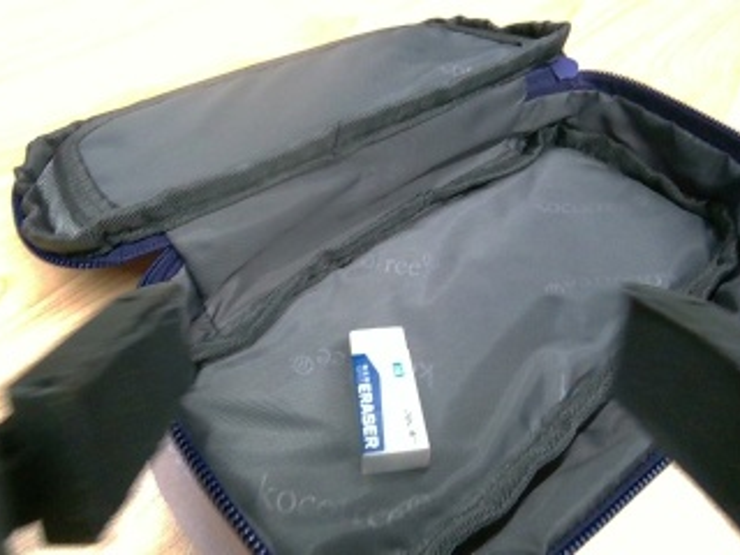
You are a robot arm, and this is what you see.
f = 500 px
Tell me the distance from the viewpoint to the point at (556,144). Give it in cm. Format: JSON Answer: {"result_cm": 23.0}
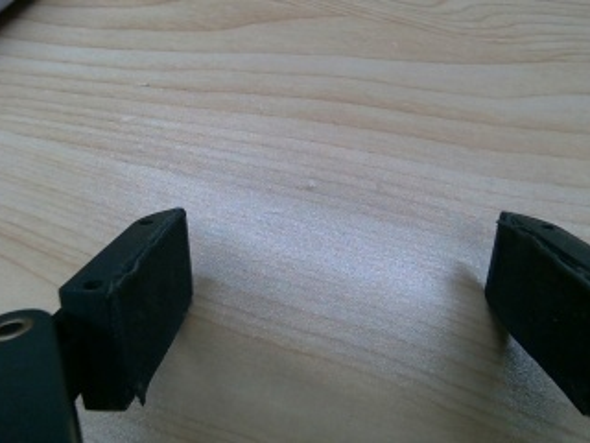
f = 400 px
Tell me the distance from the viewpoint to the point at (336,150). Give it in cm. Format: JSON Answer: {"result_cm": 12.3}
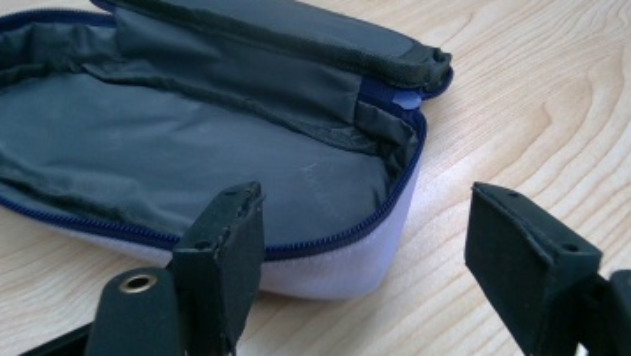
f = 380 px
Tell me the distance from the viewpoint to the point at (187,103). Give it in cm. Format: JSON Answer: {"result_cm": 22.3}
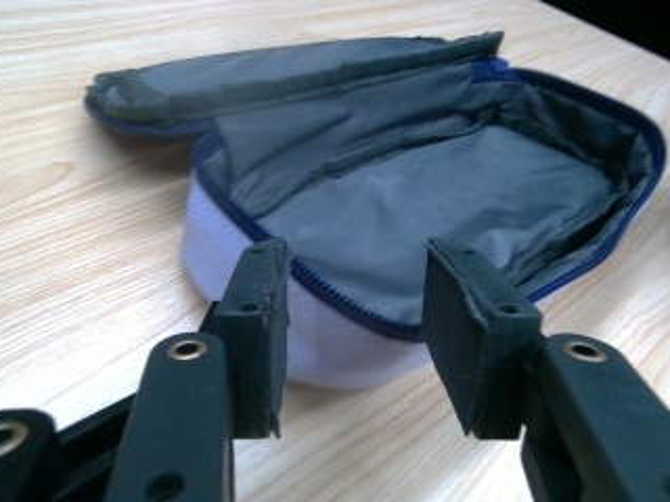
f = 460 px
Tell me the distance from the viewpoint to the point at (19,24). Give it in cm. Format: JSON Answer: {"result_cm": 26.8}
